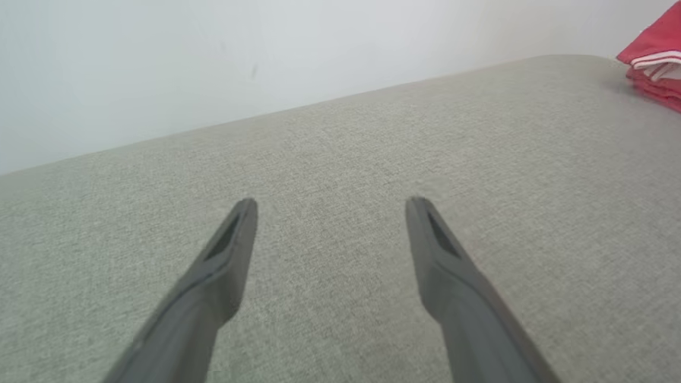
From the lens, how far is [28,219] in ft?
0.706

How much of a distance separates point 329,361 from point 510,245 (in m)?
0.111

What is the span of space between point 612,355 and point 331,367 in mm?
112

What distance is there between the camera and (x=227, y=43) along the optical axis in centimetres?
48.3

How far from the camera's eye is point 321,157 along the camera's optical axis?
270 mm

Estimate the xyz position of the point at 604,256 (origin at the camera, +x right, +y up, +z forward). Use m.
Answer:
(0.133, -0.033, 0.186)

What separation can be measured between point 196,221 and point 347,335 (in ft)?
0.371

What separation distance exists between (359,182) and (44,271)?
18.1 cm

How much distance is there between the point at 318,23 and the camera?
0.527 meters

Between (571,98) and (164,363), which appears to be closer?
(164,363)

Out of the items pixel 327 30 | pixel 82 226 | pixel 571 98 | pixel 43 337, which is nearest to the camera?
pixel 43 337

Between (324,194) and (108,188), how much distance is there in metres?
0.150

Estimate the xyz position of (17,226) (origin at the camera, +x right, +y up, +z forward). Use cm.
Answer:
(-19.5, -2.1, 21.0)

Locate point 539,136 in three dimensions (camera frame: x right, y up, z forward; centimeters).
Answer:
(15.2, 4.2, 28.6)

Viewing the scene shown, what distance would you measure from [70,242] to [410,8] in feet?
1.843

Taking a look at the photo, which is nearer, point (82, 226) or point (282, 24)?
point (82, 226)

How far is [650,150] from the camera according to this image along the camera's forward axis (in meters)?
0.271

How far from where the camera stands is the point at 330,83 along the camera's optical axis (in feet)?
1.895

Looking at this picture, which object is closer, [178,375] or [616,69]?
[178,375]

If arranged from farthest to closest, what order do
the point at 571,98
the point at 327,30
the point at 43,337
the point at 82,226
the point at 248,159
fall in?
1. the point at 327,30
2. the point at 571,98
3. the point at 248,159
4. the point at 82,226
5. the point at 43,337

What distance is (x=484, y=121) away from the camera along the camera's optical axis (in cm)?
31.3

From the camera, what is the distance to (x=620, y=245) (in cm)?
19.2

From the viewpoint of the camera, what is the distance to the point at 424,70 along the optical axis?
2.122ft
